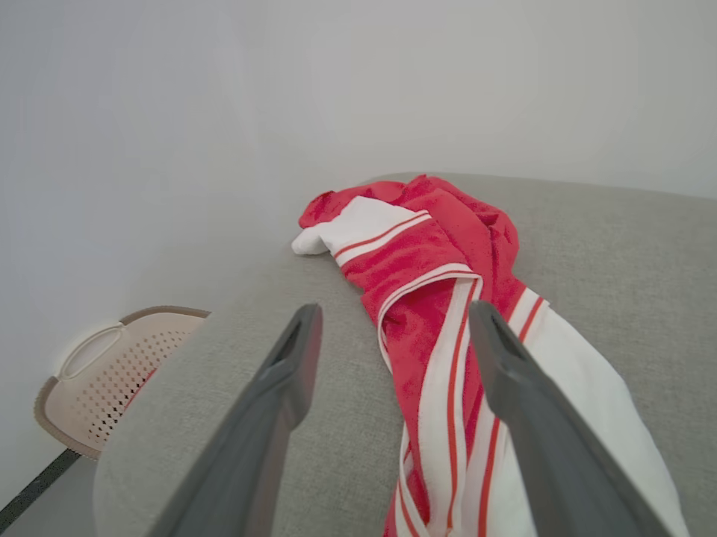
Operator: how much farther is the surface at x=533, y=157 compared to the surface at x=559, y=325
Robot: approx. 14.8 inches
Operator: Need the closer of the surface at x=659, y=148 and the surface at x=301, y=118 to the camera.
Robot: the surface at x=659, y=148
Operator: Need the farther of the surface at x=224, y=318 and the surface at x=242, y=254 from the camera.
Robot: the surface at x=242, y=254
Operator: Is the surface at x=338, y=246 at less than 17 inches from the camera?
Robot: yes
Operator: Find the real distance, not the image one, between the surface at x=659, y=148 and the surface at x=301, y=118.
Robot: approx. 25.9 inches
